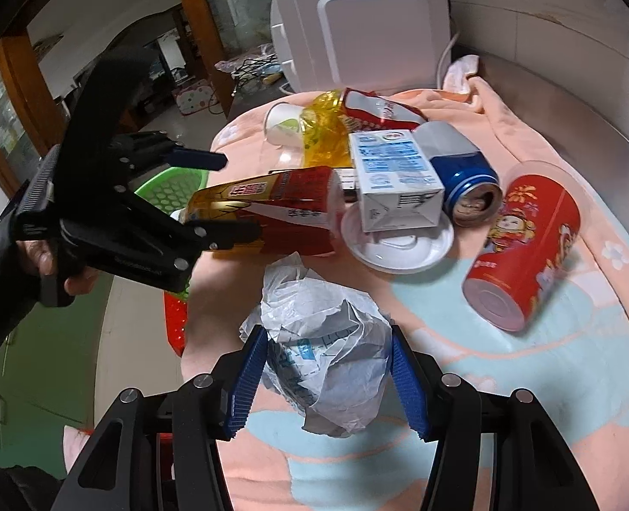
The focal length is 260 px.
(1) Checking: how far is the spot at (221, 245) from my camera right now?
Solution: approximately 0.152 m
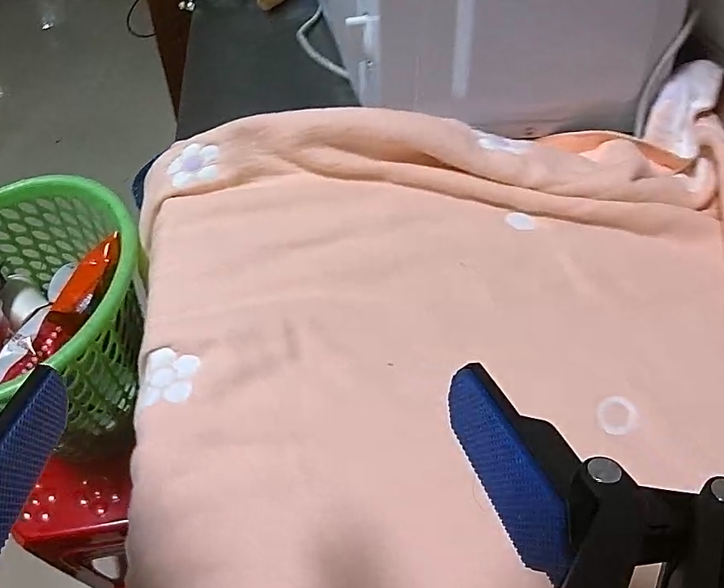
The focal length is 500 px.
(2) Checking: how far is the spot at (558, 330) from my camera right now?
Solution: approximately 0.301 m
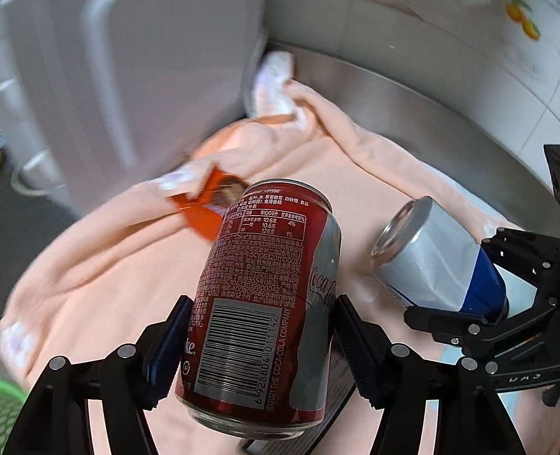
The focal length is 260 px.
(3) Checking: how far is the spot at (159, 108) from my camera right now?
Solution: approximately 0.199 m
